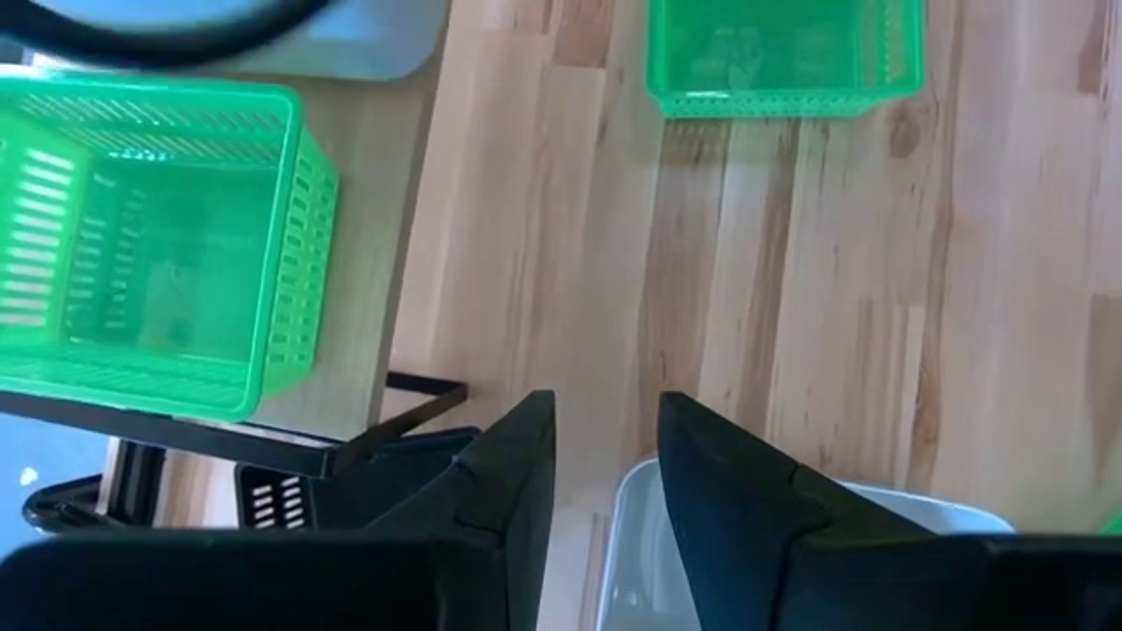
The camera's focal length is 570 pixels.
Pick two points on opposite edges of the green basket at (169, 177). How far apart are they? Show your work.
Real size ≈ 11.4 cm
Opposite edges: (149, 411), (172, 81)
Apparent size = √((172 - 149)² + (411 - 81)²) = 331 px
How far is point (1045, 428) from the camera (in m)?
0.342
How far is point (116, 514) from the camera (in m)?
0.386
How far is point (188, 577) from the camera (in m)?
0.034
